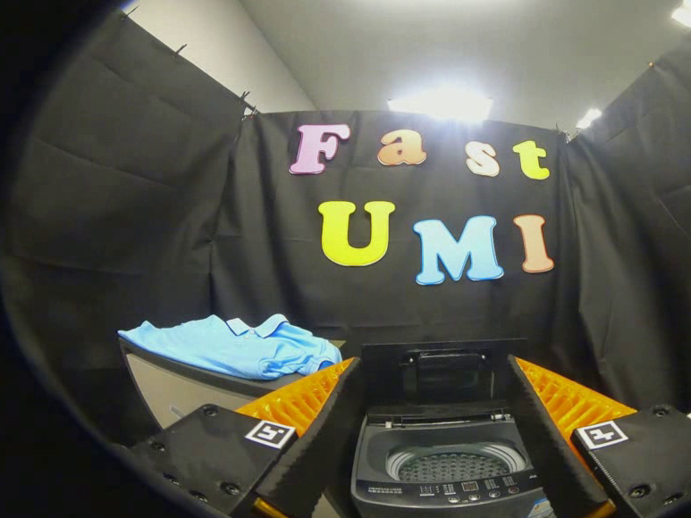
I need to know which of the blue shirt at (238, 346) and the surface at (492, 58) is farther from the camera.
surface at (492, 58)

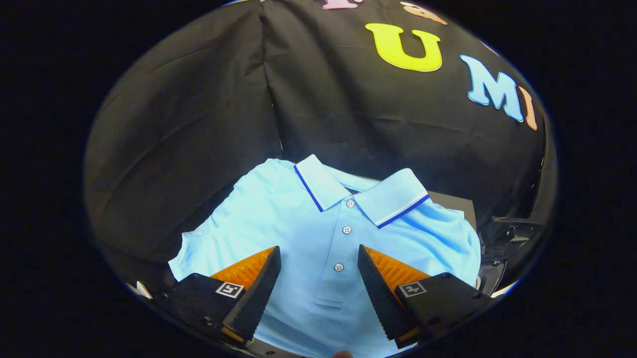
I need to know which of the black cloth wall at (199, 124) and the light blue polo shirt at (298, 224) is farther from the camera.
black cloth wall

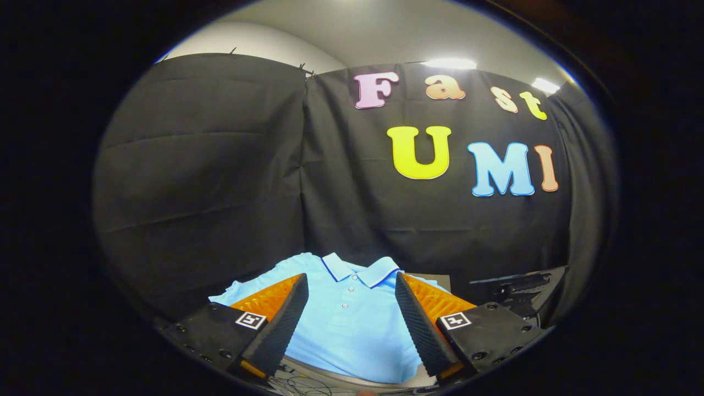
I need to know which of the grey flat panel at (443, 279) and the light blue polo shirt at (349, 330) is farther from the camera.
grey flat panel

